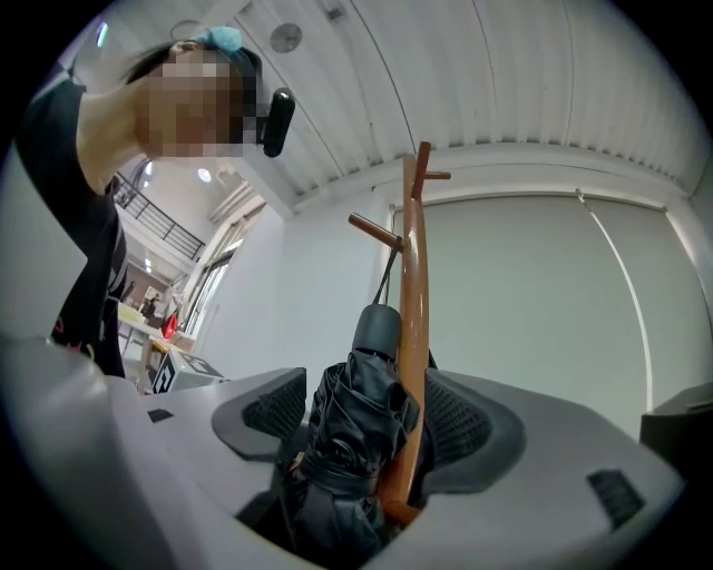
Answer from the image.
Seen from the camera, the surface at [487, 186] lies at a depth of 40.7 in.
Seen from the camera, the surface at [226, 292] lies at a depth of 74.5 in.
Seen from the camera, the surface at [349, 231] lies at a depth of 51.5 in.
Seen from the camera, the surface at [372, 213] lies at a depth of 50.4 in.
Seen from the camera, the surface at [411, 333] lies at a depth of 6.1 in.
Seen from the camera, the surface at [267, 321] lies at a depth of 48.3 in.
